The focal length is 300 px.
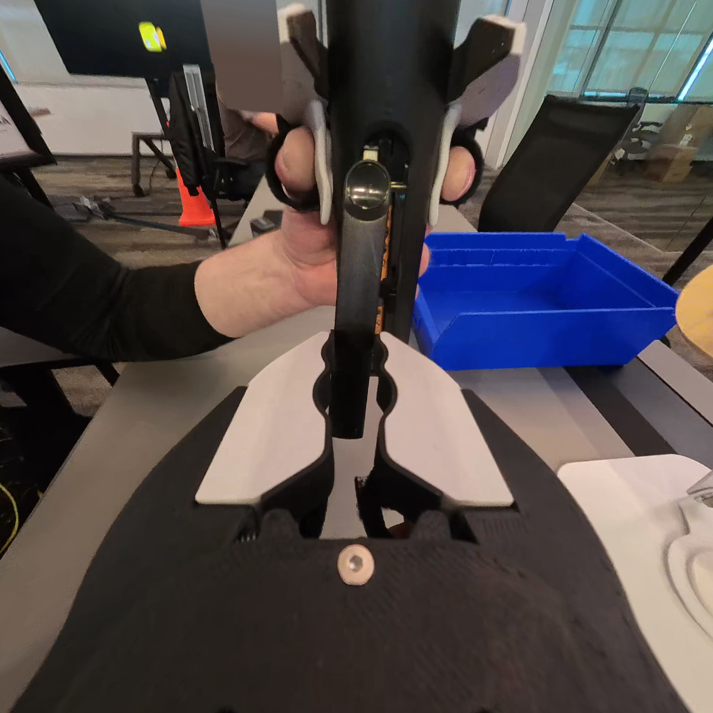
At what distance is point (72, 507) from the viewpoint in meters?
0.26

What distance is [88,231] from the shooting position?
2.52 metres

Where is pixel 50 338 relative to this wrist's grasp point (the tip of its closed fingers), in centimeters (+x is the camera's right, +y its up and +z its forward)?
(-30.9, 1.0, 15.8)

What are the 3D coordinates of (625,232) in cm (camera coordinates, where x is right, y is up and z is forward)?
(248.1, 114.5, 275.8)

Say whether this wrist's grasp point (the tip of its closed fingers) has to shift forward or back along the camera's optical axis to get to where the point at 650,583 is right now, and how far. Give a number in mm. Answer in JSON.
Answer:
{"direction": "forward", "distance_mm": 85}

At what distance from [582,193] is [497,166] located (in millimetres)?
1292

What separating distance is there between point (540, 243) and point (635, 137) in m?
5.68

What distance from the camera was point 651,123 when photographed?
3970 millimetres

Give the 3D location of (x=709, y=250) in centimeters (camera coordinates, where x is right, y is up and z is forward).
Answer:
(297.0, 89.2, 251.7)

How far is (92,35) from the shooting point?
244.3 centimetres

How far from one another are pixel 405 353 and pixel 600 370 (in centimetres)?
42.3

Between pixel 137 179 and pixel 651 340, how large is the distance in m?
4.18

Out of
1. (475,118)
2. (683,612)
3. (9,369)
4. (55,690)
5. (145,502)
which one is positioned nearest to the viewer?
(55,690)

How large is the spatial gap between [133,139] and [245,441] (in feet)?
14.10

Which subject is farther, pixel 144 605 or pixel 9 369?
pixel 9 369

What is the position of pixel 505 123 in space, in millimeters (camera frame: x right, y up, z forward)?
(2054, 3202, 4110)

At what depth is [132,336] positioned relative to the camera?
0.31 meters

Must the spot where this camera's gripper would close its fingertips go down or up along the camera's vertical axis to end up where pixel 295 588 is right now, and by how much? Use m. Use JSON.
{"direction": "down", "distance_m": 0.045}

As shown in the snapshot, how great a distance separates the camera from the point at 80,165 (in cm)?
382.3

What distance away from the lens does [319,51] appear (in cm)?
10.3

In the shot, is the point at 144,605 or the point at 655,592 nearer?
the point at 144,605

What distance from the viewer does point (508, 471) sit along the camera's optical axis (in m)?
0.07

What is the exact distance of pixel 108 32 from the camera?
244.2 centimetres

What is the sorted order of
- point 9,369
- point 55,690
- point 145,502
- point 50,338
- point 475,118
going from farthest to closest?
point 9,369 → point 50,338 → point 475,118 → point 145,502 → point 55,690

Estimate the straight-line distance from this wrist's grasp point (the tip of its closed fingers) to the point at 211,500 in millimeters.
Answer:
95

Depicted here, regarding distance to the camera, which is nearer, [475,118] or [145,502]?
[145,502]

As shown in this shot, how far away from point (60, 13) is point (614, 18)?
568.8 cm
